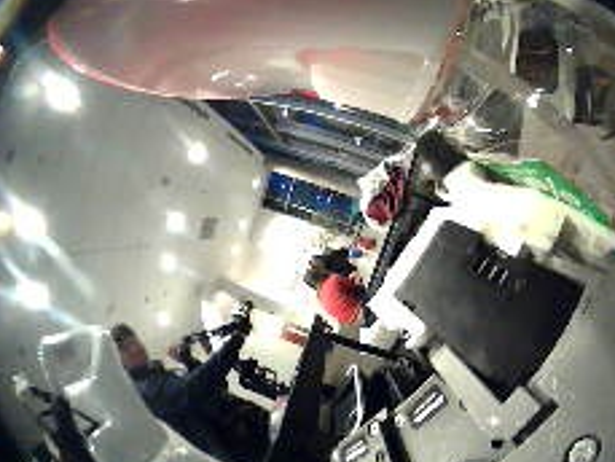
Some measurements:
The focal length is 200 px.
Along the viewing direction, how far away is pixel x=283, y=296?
around 246.1 inches
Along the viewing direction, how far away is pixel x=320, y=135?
around 177.4 inches
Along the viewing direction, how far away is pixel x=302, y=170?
around 248.6 inches
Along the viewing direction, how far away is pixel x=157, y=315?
around 146.2 inches
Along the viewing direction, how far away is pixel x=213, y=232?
around 205.6 inches
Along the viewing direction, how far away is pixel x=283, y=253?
around 259.2 inches
